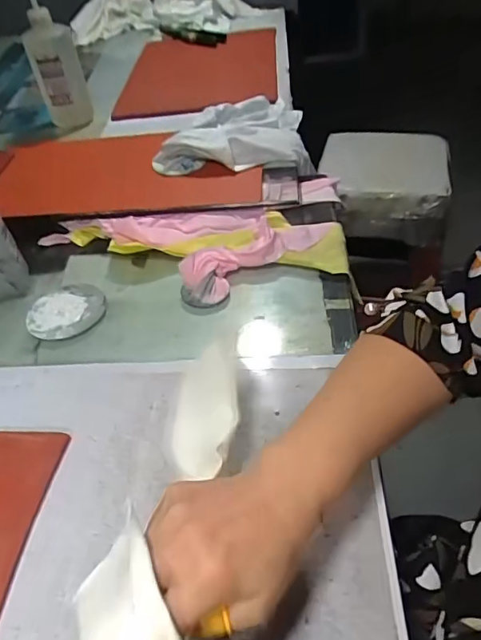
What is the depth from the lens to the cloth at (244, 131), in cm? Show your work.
Edges: (152, 160), (311, 161)
True size parallel to the image plane ≈ 22.3 cm
Apparent size = √((311 - 152)² + (161 - 160)²) = 159 px
Focal length ≈ 510 px
Depth = focal length · true size / apparent size = 510 · 22.3 / 159 = 71.5 cm
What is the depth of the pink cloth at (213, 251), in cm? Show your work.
Edges: (38, 244), (341, 224)
True size parallel to the image plane ≈ 34.9 cm
Apparent size = √((341 - 38)² + (244 - 224)²) = 304 px
Depth = focal length · true size / apparent size = 510 · 34.9 / 304 = 58.5 cm
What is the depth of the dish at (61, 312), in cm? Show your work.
Edges: (26, 329), (105, 297)
True size parallel to the image plane ≈ 9.2 cm
Apparent size = √((105 - 26)² + (329 - 297)²) = 85 px
Depth = focal length · true size / apparent size = 510 · 9.2 / 85 = 55.2 cm
